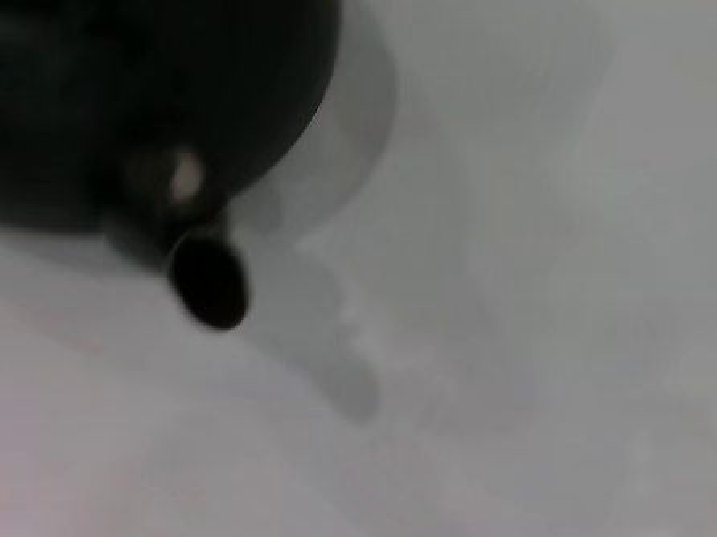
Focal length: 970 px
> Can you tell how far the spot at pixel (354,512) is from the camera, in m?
0.250 m.
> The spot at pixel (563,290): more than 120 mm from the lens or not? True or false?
True.
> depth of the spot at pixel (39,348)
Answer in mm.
259 mm.
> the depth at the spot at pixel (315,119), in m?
0.291 m.
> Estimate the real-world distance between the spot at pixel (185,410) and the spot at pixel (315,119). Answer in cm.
9.3 cm.
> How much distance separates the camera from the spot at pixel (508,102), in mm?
299 mm.
